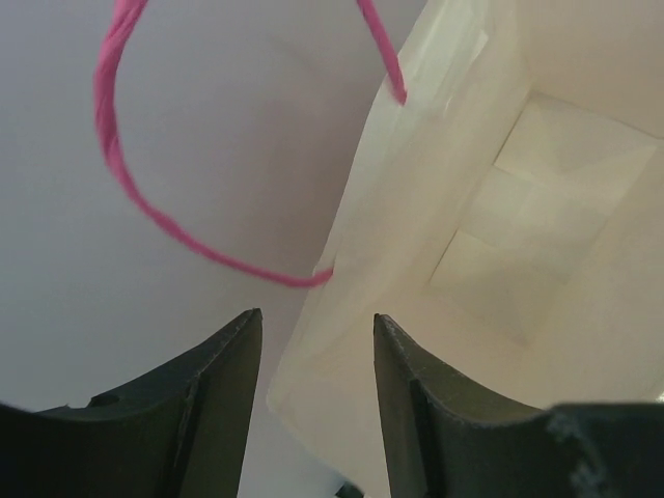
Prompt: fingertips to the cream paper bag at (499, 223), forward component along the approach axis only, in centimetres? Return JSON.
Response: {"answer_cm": 19.0}

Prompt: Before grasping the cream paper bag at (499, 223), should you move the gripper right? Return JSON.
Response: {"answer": true}

